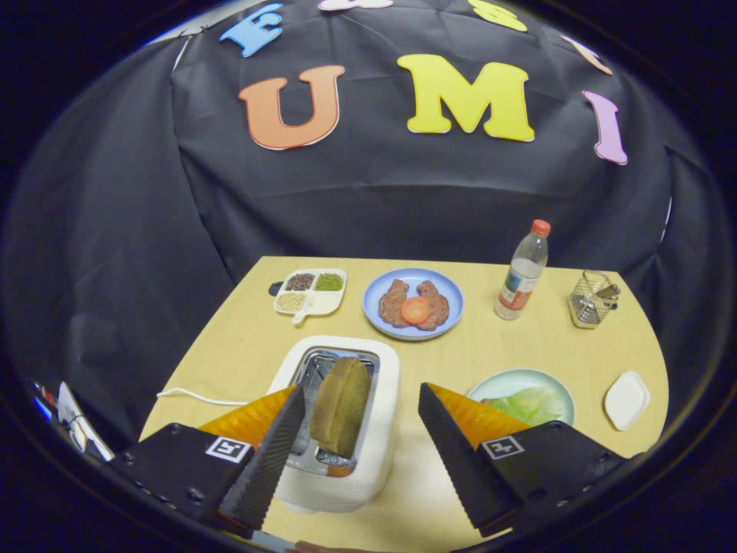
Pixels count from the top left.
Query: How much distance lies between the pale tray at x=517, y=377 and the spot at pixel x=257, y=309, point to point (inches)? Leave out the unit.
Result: 22.0
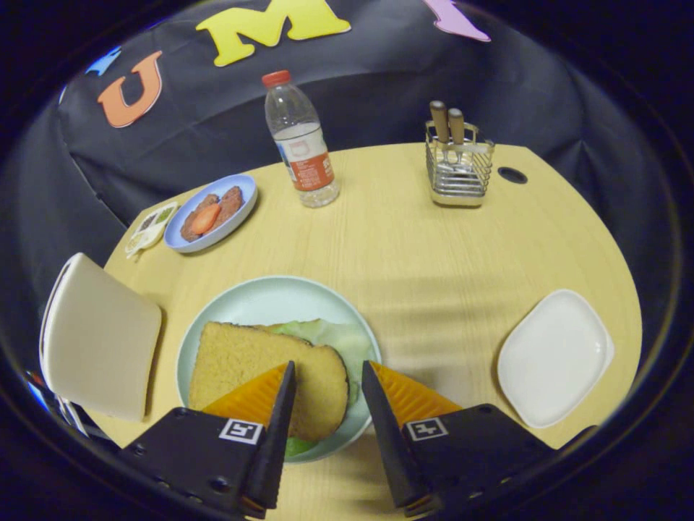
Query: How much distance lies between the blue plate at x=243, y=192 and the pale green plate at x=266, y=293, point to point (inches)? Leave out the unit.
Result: 11.1
